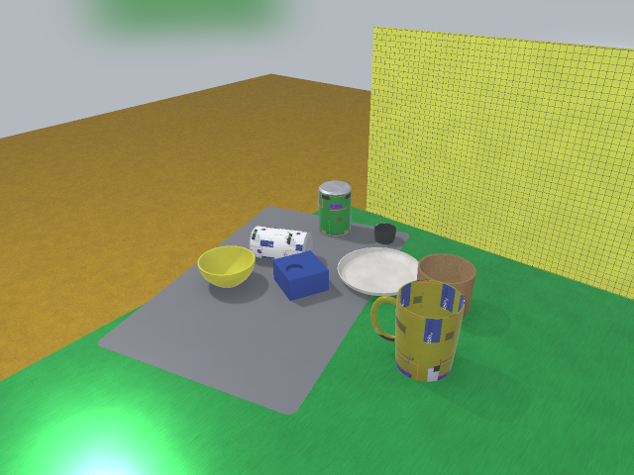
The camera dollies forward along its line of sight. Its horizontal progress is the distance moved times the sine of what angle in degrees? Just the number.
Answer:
61
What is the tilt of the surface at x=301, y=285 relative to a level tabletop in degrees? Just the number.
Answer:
90
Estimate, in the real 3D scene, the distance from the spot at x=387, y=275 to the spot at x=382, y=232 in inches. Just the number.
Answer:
6.8
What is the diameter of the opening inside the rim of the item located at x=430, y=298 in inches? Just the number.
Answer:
3.7
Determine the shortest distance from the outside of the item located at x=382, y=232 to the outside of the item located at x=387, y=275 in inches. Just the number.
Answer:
1.7
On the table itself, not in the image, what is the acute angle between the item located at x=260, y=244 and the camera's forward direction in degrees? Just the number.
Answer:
75
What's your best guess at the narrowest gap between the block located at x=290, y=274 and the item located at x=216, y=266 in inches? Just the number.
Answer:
1.4
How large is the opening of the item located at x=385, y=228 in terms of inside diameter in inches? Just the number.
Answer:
1.8
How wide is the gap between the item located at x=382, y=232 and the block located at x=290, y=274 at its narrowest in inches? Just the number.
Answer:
7.1
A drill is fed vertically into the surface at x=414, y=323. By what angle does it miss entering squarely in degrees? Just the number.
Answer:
89
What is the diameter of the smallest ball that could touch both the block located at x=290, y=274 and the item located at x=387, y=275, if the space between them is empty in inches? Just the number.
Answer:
1.1
